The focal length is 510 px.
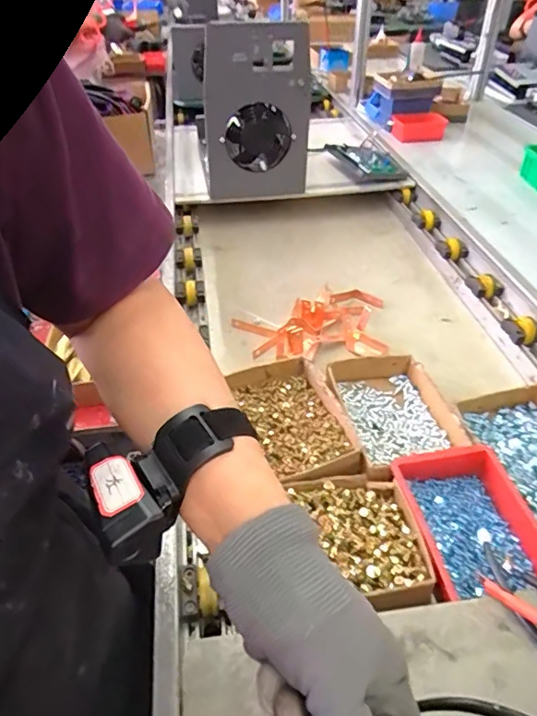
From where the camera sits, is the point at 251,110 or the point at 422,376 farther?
the point at 251,110

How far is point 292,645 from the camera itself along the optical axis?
0.232 metres

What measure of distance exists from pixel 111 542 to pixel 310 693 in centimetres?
11.7

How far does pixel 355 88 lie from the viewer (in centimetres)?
184.3

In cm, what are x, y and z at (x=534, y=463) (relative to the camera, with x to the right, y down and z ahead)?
(35.9, 14.2, 69.2)

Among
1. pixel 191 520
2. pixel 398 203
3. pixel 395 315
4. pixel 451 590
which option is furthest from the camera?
pixel 398 203

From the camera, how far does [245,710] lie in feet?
1.429

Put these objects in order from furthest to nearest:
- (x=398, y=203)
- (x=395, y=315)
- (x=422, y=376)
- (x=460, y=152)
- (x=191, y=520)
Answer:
(x=460, y=152) > (x=398, y=203) > (x=395, y=315) > (x=422, y=376) > (x=191, y=520)

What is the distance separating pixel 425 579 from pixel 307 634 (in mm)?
366

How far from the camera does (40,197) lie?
9.68 inches

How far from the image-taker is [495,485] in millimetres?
652

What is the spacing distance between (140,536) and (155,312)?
143mm

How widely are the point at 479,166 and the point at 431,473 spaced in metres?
1.061

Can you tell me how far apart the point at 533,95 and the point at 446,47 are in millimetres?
832

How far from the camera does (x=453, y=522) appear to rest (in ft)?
2.091

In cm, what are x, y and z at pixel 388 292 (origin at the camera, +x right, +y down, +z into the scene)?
(25.1, -13.6, 107.1)

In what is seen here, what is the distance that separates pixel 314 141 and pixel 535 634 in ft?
4.357

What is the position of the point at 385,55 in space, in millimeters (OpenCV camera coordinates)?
(560, -1449, 2462)

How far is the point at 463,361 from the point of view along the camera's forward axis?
885 mm

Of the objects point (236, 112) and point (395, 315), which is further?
point (236, 112)

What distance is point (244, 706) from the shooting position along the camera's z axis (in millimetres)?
439

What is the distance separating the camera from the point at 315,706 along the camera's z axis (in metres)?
0.222

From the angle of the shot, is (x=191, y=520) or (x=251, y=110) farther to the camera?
(x=251, y=110)
